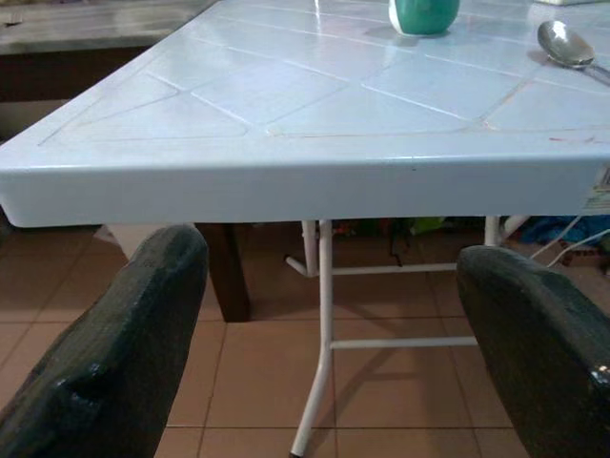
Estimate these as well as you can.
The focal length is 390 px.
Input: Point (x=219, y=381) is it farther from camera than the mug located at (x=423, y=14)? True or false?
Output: true
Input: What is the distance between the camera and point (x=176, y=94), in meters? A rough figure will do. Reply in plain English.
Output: The range from the camera to point (x=176, y=94) is 0.31m.
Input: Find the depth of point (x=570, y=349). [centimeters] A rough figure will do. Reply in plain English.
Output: In this image, the depth of point (x=570, y=349) is roughly 6cm.
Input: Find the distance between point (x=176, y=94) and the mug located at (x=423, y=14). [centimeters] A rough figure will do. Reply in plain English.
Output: The straight-line distance between point (x=176, y=94) and the mug located at (x=423, y=14) is 28cm.
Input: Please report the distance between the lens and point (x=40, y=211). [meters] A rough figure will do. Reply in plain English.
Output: The estimated depth of point (x=40, y=211) from the camera is 0.24m.
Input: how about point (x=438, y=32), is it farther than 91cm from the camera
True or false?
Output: false
